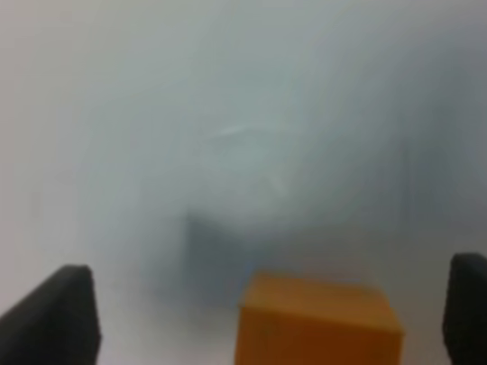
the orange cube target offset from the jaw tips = Right by 10mm, down by 16mm, forward by 8mm.
